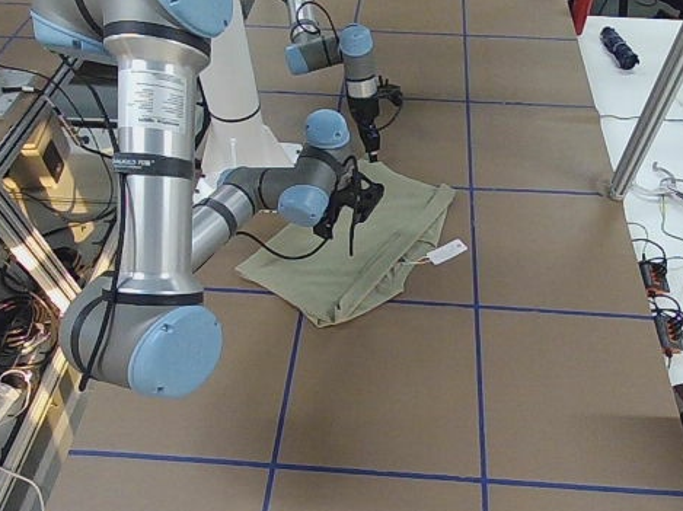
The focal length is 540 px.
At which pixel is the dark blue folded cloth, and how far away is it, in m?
(613, 42), 2.026 m
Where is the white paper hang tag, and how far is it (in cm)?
(447, 251), 133.0 cm
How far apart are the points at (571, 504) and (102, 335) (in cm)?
82.5
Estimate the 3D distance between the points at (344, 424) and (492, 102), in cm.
116.9
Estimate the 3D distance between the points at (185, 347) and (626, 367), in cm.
91.9
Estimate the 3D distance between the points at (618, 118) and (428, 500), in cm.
148.9
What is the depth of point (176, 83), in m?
0.606
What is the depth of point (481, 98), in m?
1.704
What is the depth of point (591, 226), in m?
1.386
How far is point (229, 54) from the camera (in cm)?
114.6
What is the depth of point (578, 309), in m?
1.232
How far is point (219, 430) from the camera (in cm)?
106.0
